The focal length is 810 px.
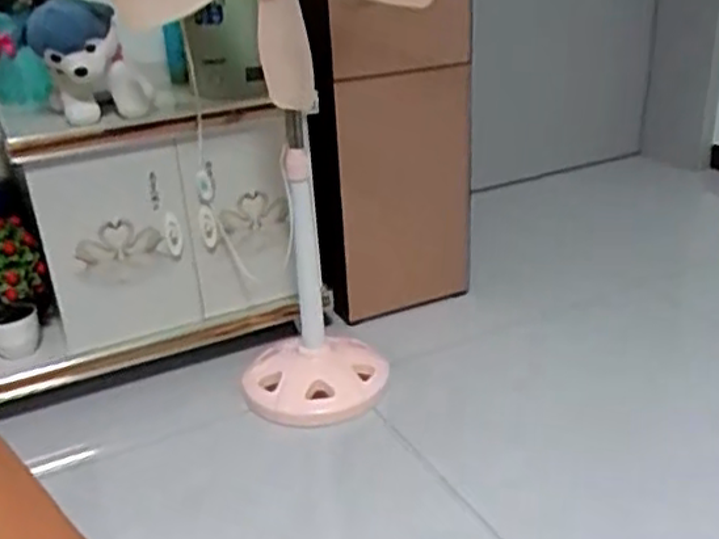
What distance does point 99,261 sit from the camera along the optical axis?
1.445m

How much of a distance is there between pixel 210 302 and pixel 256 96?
0.395 metres

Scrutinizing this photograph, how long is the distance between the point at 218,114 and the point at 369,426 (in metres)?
0.622

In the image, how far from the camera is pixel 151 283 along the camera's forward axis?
1.464 metres

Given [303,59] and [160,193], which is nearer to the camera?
[303,59]

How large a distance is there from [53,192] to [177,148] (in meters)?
0.218

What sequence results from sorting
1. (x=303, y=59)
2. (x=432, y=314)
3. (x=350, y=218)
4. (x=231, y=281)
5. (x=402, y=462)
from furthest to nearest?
1. (x=350, y=218)
2. (x=432, y=314)
3. (x=231, y=281)
4. (x=402, y=462)
5. (x=303, y=59)

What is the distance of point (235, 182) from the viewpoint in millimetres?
1503

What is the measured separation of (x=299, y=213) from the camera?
1.489m

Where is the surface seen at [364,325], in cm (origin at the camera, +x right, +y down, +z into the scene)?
(1.0, 12.6, 179.4)

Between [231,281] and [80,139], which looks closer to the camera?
[80,139]

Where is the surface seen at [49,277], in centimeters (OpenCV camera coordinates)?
(-54.5, 1.5, 146.1)

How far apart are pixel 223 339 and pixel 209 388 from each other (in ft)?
0.329

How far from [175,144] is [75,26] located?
255mm

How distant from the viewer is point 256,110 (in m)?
1.426

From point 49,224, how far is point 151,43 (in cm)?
38.3

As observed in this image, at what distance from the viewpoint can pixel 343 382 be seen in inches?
57.37

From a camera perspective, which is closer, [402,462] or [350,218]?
[402,462]

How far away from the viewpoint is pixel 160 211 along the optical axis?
4.729 ft

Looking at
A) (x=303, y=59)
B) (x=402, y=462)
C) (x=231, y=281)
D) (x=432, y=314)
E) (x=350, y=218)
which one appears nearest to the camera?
(x=303, y=59)

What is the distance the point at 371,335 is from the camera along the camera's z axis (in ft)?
5.810

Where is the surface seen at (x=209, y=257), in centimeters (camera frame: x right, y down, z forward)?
(-27.7, -2.1, 152.1)

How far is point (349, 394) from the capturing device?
1.447 m
